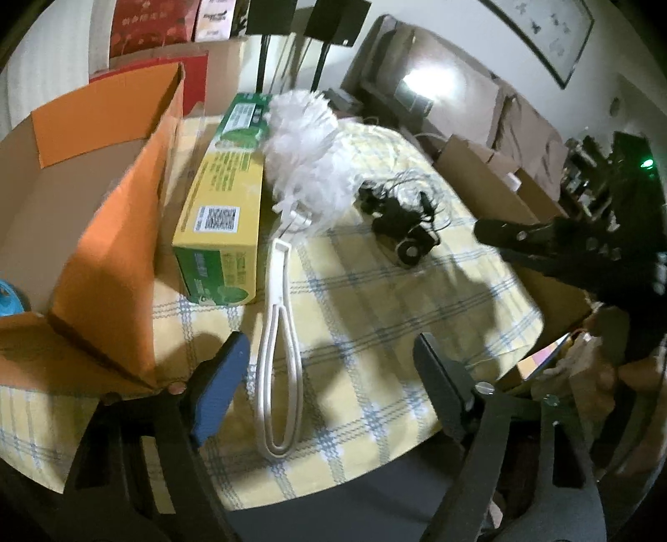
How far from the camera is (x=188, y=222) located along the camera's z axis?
0.364 ft

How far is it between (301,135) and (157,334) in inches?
5.95

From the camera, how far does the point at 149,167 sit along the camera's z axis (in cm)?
9.1

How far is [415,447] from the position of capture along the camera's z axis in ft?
0.426

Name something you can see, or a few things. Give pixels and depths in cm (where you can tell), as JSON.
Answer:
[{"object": "yellow-green box", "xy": [224, 200], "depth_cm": 12.4}, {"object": "long white looped handle", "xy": [279, 334]}, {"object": "white fluffy duster", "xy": [306, 154], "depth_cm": 14.2}, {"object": "black gadget", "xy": [400, 225], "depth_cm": 21.0}, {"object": "yellow checked tablecloth", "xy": [375, 317], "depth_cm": 17.2}, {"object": "open orange cardboard box", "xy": [108, 234]}]

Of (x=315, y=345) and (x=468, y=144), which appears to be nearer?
(x=315, y=345)

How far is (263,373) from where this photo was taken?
0.394 feet

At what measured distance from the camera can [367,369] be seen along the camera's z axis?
0.484ft

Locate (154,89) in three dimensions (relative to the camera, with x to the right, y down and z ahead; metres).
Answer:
(-0.196, -0.198, 0.180)

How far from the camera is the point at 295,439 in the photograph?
11.3 centimetres

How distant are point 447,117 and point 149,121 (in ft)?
3.189

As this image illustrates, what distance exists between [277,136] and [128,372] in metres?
0.156

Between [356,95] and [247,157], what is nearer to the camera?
[247,157]

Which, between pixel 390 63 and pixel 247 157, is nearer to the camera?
pixel 247 157

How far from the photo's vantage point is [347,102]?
31.78 inches

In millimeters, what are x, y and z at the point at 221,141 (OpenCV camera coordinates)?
(-80, -93, 159)

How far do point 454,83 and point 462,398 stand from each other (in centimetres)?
112.8

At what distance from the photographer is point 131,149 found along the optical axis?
0.676 feet
